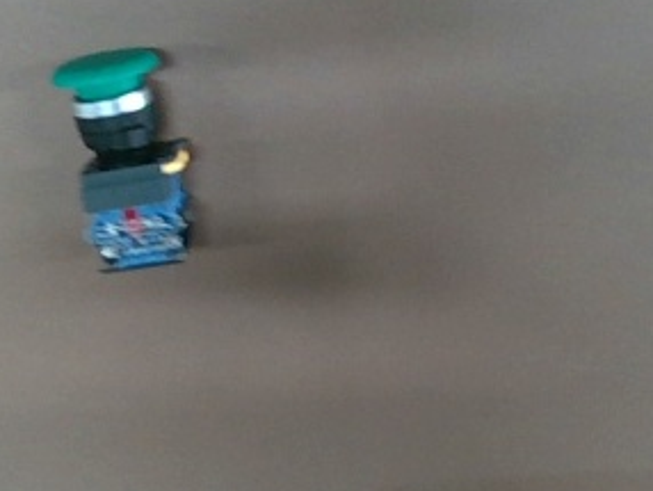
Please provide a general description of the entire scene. A push-button assembly with a green mushroom-shaped cap, a silver-coloured ring, a black body and a blue section lies towards the upper left of the view. It rests on a plain greyish-brown surface, with no other distinct objects in sight.
distance from camera to pixel (245, 71)? In m, please. Use a full sentence. Along the camera's viewing axis, pixel (245, 71) is 0.330 meters out.
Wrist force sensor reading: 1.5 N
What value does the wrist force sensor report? The wrist force sensor reports 1.5 N.
Estimate the distance that separates the green button at (126, 156) and pixel (245, 71). In m, please. Use a full sentence. Measured point to point, the green button at (126, 156) and pixel (245, 71) are 0.055 meters apart.
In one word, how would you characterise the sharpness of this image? Blurry
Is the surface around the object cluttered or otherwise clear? Otherwise clear
Could you estimate how far the green button at (126, 156) is from the camera? In m, please. Use a full sentence. The camera's distance to the green button at (126, 156) comes out to 0.317 meters.
Tell me the distance from the viewpoint to pixel (224, 3). In m, please. Use a full sentence. Measured from the camera, pixel (224, 3) is 0.321 meters away.
